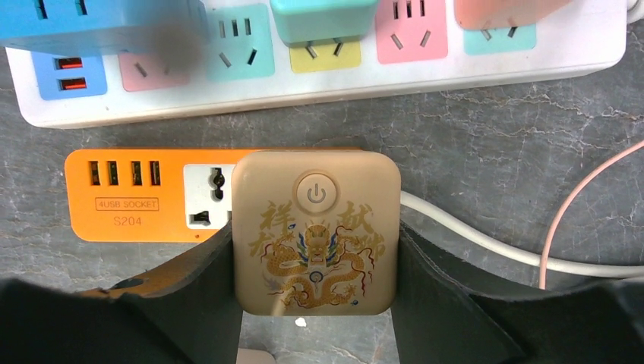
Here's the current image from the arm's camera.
For my depth test, please say which of the orange socket block near <125, 200> and the tan plug near <315, 228> is the farther object. Answer: the orange socket block
Depth reading at pixel <477, 340> (cm)? Roughly is fine. Answer: 6 centimetres
Pixel <620, 103> — depth (cm)? Roughly is fine. Answer: 19 centimetres
Find the depth of pixel <601, 127>. Report lengths in cm. Roughly is fine. Answer: 19 centimetres
Give me the depth of pixel <485, 171>. Report lengths in cm. Roughly is fine. Answer: 19 centimetres
